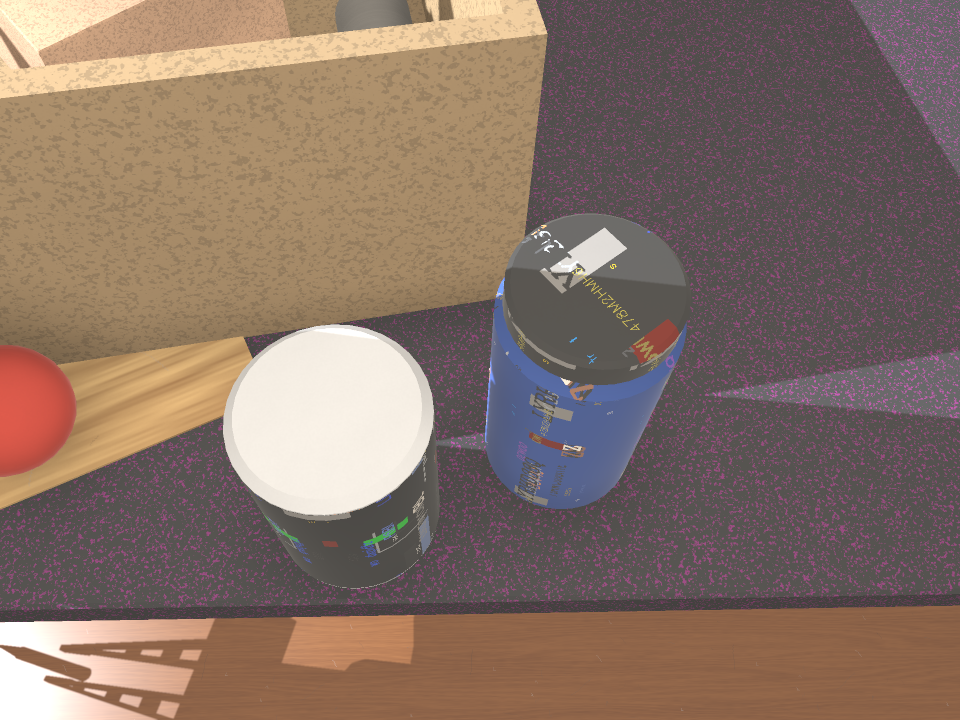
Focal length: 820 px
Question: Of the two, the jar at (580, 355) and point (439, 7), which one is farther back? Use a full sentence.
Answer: Comparing the jar at (580, 355) with point (439, 7), the object at greater depth is point (439, 7).

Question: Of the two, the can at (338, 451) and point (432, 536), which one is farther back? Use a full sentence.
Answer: Comparing the can at (338, 451) with point (432, 536), the object at greater depth is point (432, 536).

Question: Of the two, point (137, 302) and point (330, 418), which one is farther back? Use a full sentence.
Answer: Comparing point (137, 302) with point (330, 418), the object at greater depth is point (137, 302).

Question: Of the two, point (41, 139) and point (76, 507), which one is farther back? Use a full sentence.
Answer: Comparing point (41, 139) with point (76, 507), the object at greater depth is point (76, 507).

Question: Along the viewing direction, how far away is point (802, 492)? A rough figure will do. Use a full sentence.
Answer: Seen from the camera, point (802, 492) lies at a depth of 16 in.

